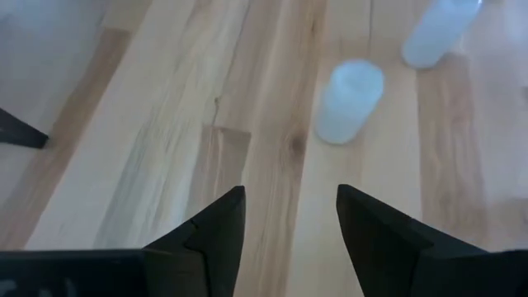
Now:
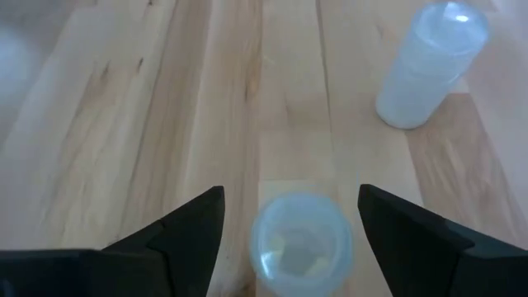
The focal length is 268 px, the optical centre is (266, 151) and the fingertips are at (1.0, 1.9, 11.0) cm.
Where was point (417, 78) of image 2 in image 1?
[433, 29]
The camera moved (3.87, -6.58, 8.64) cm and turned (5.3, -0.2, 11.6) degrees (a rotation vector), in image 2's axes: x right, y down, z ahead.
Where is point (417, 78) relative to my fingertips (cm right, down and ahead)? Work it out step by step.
In image 1: (433, 29)
Lens distortion: small
Corrected for the turn = (433, 29) rotated by (-5.3, 0.2, -11.6) degrees = (403, 28)
Disparity in y = 28 - 78 = -50 px
Pixels from centre = 28 - 151 = -123 px
Depth = (focal length * move down - pixels from centre * move ahead) / disparity = (268 * (-6.58) - (-123) * 8.64) / (-50) = (-1763.44 - (-1062.72)) / (-50) = -700.72 / (-50) = 14.0 cm
Right of the camera = (x - centre x) * depth / focal length = (417 - 266) * 14.0 / 268 = 7.9 cm
Down from the camera = (y - centre y) * depth / focal length = (78 - 151) * 14.0 / 268 = -3.8 cm
From the fingertips = (right, down, depth) - fingertips = (7.9, -3.8, 14.0) - (1.0, 1.9, 11.0) = (6.9, -5.7, 3.0) cm
If I closed now, would that point be between the fingertips? no
